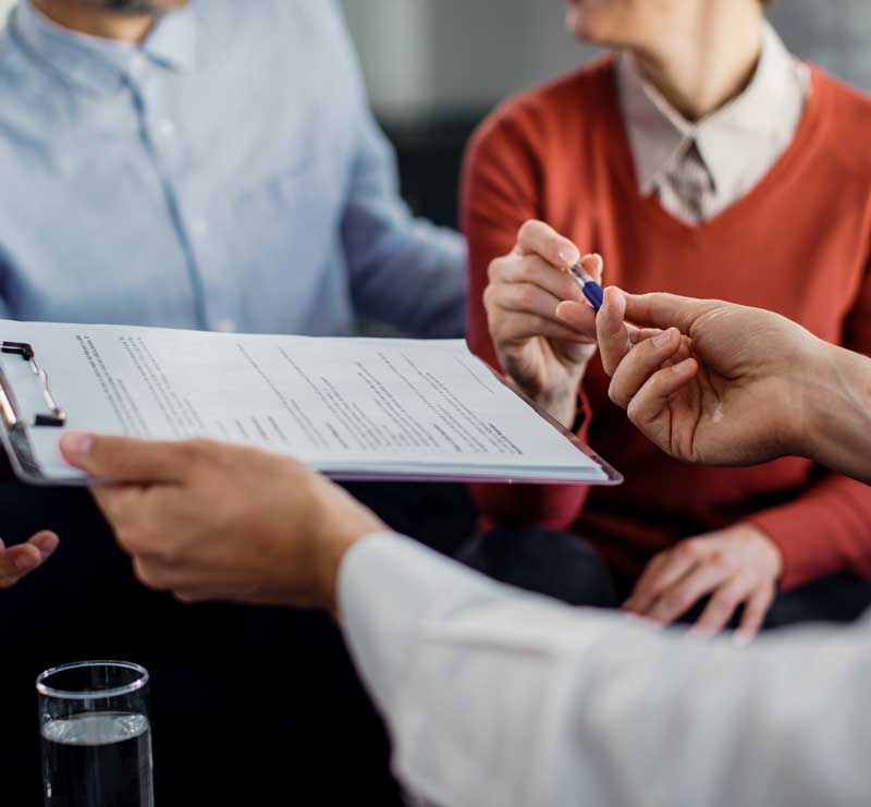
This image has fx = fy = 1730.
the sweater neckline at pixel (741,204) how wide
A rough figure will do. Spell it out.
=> Seventeen centimetres
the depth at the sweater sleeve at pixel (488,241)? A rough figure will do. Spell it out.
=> One hundred forty-nine centimetres
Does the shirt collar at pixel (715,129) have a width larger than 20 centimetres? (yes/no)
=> No
